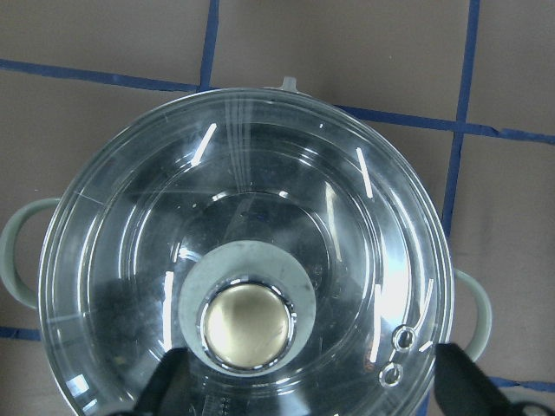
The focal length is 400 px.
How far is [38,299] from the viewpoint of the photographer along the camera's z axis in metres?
0.226

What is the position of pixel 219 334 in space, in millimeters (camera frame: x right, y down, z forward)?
(-26, 55, 175)

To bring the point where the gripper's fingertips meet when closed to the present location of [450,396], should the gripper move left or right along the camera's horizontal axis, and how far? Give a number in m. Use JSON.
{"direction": "right", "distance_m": 0.044}

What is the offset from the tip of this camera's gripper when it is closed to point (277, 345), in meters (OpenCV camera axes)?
(-0.012, 0.003, 0.017)

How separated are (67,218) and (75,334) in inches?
2.62

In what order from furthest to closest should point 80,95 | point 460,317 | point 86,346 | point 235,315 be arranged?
point 460,317 → point 80,95 → point 86,346 → point 235,315

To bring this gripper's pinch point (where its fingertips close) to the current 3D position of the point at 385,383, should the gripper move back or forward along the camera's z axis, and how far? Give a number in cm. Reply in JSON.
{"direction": "forward", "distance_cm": 8.5}

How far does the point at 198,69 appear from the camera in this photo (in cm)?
36.2

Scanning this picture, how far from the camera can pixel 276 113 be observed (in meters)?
0.236

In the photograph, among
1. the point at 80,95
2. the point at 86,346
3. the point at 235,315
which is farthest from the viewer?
the point at 80,95

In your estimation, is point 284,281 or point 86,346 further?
point 86,346

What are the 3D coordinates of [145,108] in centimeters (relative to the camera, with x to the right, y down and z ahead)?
(-12.0, -8.9, 36.0)

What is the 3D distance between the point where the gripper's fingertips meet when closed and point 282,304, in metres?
0.025

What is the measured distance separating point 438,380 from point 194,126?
17.8 centimetres

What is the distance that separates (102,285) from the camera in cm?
23.9

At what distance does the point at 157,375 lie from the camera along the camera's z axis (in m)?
0.124

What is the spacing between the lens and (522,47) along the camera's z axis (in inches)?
14.82

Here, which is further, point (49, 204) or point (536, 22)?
point (536, 22)

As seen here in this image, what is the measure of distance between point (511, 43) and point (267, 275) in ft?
1.136

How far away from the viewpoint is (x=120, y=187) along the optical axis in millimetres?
235

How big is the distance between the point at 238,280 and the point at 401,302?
0.390 ft

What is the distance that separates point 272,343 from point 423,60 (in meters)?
0.308

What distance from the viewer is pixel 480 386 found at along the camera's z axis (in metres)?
0.114

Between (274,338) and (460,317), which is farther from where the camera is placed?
(460,317)

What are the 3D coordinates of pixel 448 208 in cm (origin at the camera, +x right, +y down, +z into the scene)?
(15.8, 0.0, 37.7)

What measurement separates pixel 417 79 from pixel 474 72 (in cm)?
5.5

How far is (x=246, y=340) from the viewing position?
176mm
